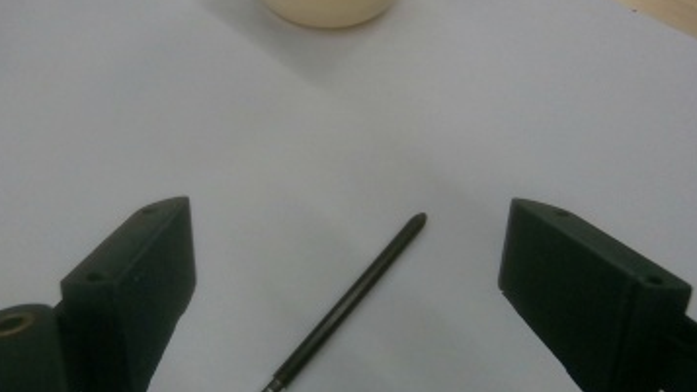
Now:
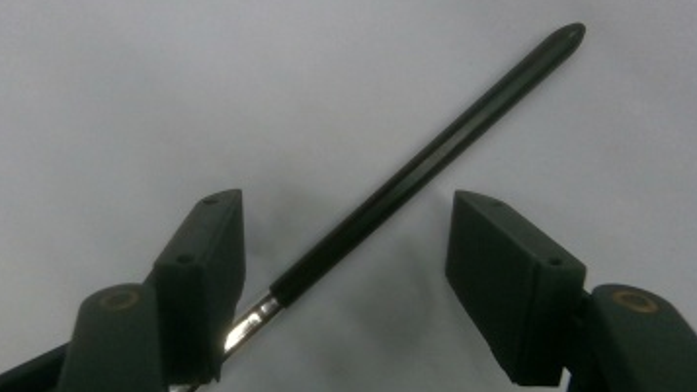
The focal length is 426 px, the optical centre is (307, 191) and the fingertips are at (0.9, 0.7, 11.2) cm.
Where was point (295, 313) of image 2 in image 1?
[298, 387]
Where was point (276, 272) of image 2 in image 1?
[282, 357]
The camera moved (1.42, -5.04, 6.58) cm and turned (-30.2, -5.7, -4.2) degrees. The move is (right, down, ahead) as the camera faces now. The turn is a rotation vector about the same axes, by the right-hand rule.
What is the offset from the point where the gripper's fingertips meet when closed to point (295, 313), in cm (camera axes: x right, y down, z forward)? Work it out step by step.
Match in image 1: (298, 387)
Lens distortion: small
Corrected for the turn = (298, 387) rotated by (30.2, 5.7, 4.2) degrees = (335, 151)
Parallax in y = 151 − 313 = -162 px
Pixels from centre = 151 − 191 = -40 px
Depth = (focal length × move down − pixels from centre × move ahead) / parallax = (426 × (-5.04) − (-40) × 6.58) / (-162) = (-2147.04 − (-263.2)) / (-162) = -1883.84 / (-162) = 11.6 cm
Right of the camera = (x − centre x) × depth / focal length = (295 − 307) × 11.6 / 426 = -0.3 cm
Down from the camera = (y − centre y) × depth / focal length = (313 − 191) × 11.6 / 426 = 3.3 cm
Offset = (right, down, depth) − fingertips = (-0.3, 3.3, 11.6) − (0.9, 0.7, 11.2) = (-1.2, 2.6, 0.4) cm
Between the fingers? no
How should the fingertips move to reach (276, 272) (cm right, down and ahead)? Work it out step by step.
Match in image 1: (282, 357)
Lens distortion: small
Corrected for the turn = (282, 357) rotated by (30.2, 5.7, 4.2) degrees = (322, 124)
Parallax in y = 124 − 272 = -148 px
Pixels from centre = 124 − 191 = -67 px
Depth = (focal length × move down − pixels from centre × move ahead) / parallax = (426 × (-5.04) − (-67) × 6.58) / (-148) = (-2147.04 − (-440.86)) / (-148) = -1706.18 / (-148) = 11.5 cm
Right of the camera = (x − centre x) × depth / focal length = (276 − 307) × 11.5 / 426 = -0.8 cm
Down from the camera = (y − centre y) × depth / focal length = (272 − 191) × 11.5 / 426 = 2.2 cm
Offset = (right, down, depth) − fingertips = (-0.8, 2.2, 11.5) − (0.9, 0.7, 11.2) = (-1.7, 1.5, 0.3) cm
Between the fingers? maybe
